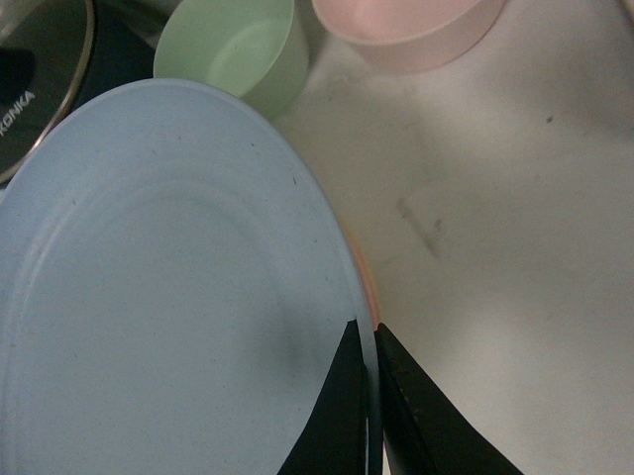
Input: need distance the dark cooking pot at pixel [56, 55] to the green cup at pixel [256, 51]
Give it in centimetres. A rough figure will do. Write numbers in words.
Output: thirteen centimetres
